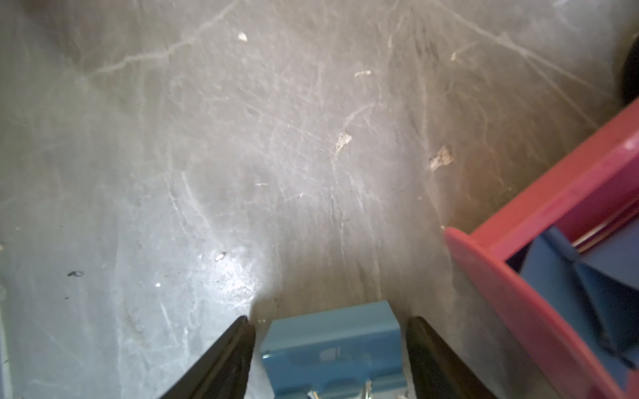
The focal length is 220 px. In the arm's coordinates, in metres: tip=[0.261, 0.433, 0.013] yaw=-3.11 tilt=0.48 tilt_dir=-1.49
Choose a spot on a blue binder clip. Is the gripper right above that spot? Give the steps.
Blue binder clip: at (332, 348)
Going straight down, the gripper lands at: (326, 328)
Offset right in the image ≈ 0.002 m
Offset up in the image ≈ 0.000 m
Image right, in the arm's axes = (cos(yaw), sin(yaw)) = (cos(-3.11), sin(-3.11)) = (-1.000, -0.032)
Image up, in the arm's axes = (-sin(yaw), cos(yaw)) = (0.032, -1.000)
Move = offset right × image right + offset up × image up = 0.002 × (-1.000, -0.032) + 0.000 × (0.032, -1.000) = (-0.002, 0.000) m
New position = tip + move = (0.261, 0.433) + (-0.002, 0.000) = (0.259, 0.433) m
Distance to move = √((-0.002)² + 0.000²) = 0.002 m
Lined up (within 0.02 m)? 0.002 < 0.02, so yes
